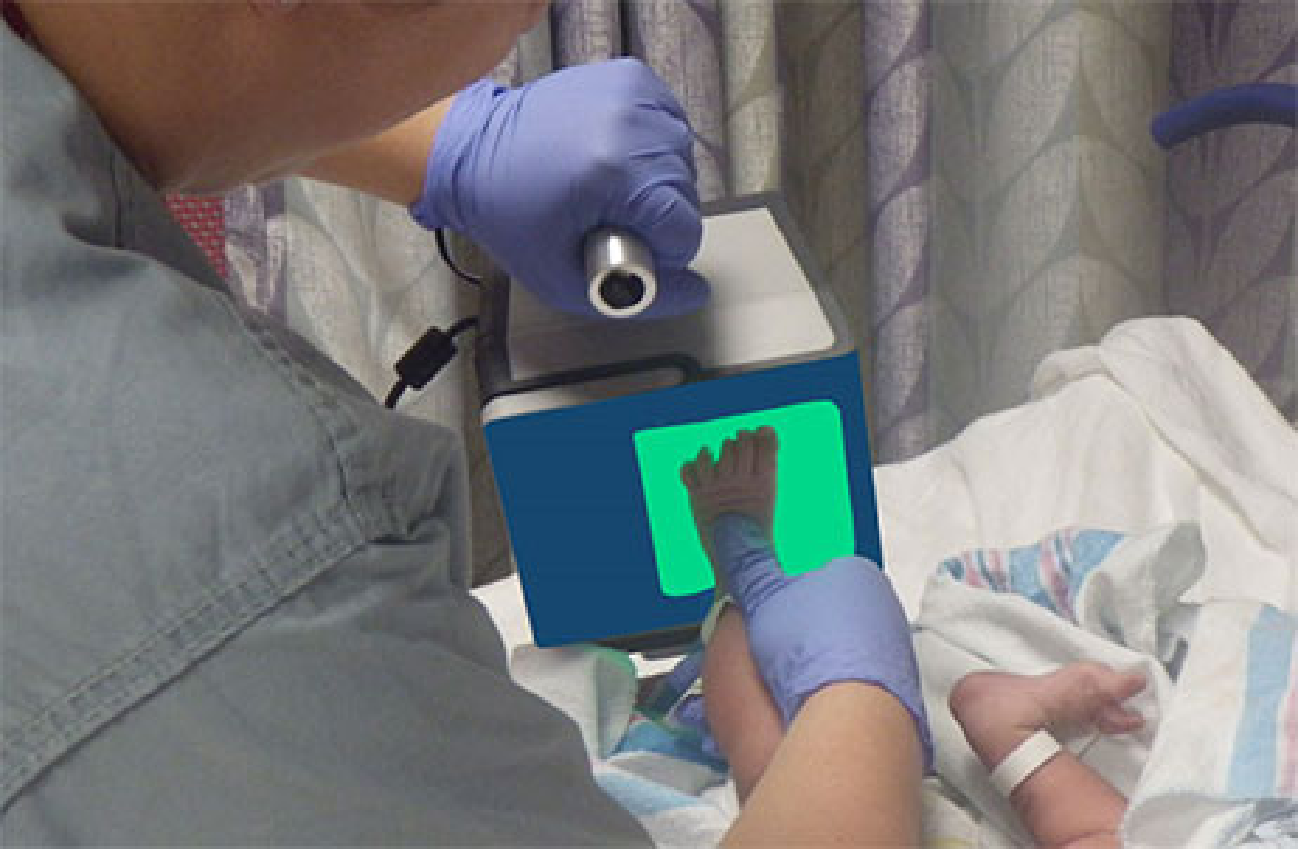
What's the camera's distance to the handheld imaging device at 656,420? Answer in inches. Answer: 34.1 in
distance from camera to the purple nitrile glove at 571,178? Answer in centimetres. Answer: 86.4 cm
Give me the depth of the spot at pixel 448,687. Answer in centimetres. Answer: 61.1 cm
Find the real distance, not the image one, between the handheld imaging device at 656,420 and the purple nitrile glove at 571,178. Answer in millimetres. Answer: 105 mm
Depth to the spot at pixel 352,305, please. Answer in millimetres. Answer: 1129 mm
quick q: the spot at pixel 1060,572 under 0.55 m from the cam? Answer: nope
